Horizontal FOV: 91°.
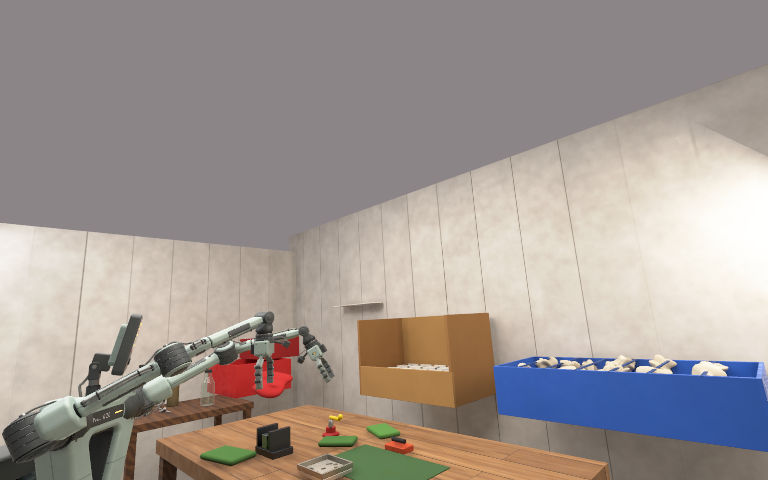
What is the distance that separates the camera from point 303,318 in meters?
3.936

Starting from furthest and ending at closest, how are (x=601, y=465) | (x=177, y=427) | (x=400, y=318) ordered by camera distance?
(x=177, y=427), (x=400, y=318), (x=601, y=465)

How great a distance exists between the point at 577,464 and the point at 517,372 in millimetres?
556

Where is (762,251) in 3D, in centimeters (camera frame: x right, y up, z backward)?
(158.7, -4.8, -159.5)

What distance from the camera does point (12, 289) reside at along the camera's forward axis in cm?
255.3

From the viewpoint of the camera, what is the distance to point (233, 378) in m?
2.679

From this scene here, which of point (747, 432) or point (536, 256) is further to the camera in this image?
point (536, 256)

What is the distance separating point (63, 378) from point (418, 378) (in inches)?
97.68

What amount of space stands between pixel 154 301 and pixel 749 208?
3.821 metres

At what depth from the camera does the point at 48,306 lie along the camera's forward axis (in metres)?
2.664

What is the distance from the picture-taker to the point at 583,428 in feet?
6.555

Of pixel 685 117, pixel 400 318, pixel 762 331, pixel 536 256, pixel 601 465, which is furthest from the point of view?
pixel 400 318

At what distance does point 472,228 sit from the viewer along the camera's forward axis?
102.73 inches

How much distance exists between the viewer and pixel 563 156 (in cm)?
222.3

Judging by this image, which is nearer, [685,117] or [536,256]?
[685,117]

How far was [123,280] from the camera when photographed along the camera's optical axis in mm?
3003

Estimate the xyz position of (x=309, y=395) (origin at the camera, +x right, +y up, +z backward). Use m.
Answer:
(-0.729, -1.522, -3.722)

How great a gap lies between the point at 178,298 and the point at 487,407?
2.621 metres

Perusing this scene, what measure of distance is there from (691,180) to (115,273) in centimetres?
377.8

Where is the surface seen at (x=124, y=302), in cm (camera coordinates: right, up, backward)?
(-203.4, -49.0, -298.1)

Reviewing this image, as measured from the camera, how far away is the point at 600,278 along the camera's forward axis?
6.617ft

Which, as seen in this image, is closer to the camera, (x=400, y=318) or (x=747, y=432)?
(x=747, y=432)

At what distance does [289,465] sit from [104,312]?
235.1 centimetres
